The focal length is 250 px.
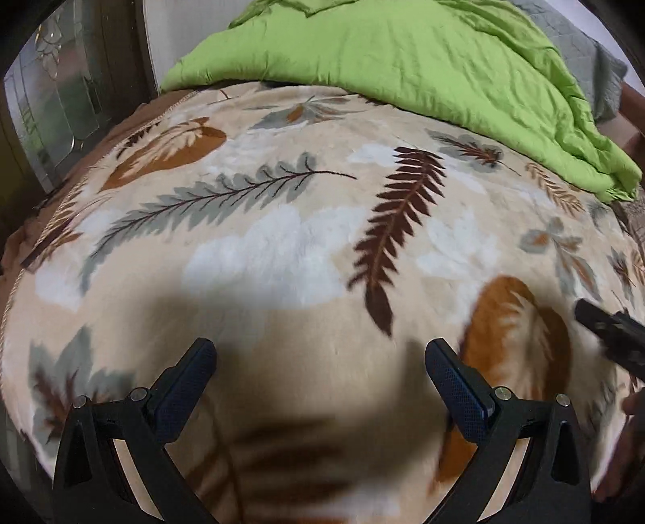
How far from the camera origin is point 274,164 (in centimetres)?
20.5

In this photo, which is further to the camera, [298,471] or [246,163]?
[246,163]

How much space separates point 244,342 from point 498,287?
0.570 ft

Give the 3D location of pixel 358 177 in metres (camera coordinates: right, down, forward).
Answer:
(0.031, -0.076, 0.196)

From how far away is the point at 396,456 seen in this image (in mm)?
85

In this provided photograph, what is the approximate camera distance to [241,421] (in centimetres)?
9.2

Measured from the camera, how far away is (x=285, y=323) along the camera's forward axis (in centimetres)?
12.2

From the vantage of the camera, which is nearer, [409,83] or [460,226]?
[460,226]

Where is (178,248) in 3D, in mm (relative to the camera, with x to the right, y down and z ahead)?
(-98, -14, 150)

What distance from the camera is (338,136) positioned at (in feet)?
0.73

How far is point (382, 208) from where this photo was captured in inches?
7.18

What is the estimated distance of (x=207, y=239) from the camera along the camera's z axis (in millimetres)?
155

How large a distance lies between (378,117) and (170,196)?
11.47 inches

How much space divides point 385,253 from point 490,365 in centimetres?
9.8

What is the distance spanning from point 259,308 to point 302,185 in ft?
0.35

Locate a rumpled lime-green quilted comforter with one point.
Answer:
(403, 53)

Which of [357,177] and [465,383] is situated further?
[357,177]

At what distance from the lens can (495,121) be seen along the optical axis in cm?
31.6
